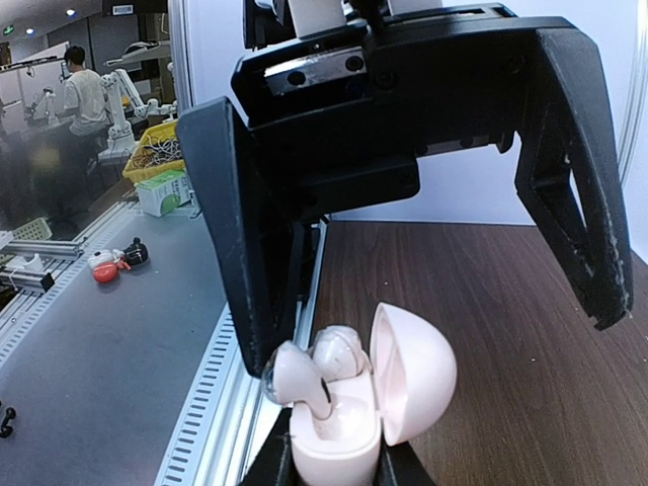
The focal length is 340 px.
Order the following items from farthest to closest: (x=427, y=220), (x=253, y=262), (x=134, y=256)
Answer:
(x=427, y=220) > (x=134, y=256) > (x=253, y=262)

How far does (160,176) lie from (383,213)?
530mm

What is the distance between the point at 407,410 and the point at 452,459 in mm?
289

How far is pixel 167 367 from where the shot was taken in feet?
1.22

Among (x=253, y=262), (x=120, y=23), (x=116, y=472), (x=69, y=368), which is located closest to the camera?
(x=253, y=262)

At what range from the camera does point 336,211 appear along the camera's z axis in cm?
13.8

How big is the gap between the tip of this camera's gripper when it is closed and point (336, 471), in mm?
34

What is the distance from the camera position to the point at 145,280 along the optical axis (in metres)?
0.52

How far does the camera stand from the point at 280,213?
11.2cm

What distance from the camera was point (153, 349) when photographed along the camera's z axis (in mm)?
397

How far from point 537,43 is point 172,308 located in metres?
0.51

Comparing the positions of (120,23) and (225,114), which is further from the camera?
(120,23)

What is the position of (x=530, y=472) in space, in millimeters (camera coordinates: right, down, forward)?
(199, 229, 245)

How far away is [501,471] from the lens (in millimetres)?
253

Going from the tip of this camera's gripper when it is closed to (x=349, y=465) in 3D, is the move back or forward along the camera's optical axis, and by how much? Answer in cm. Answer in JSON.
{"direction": "back", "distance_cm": 3.3}

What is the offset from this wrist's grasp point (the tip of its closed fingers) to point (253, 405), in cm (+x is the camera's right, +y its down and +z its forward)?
(-8.2, 12.2, 24.2)

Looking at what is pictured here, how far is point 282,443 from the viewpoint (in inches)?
2.90

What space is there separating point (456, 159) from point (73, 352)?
0.74m

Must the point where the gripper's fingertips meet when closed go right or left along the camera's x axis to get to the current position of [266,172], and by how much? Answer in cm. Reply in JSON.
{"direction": "left", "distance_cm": 2.1}

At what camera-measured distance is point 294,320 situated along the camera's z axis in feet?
0.32

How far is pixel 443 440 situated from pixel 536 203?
0.29 m

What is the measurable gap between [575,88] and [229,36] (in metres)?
0.67

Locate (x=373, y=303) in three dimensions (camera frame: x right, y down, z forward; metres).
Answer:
(0.062, 0.088, 0.478)

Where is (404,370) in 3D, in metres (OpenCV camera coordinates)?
(0.017, 0.029, 0.071)

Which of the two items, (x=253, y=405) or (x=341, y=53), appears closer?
(x=341, y=53)

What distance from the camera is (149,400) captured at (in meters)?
0.33

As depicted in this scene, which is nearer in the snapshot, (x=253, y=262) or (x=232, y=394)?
(x=253, y=262)
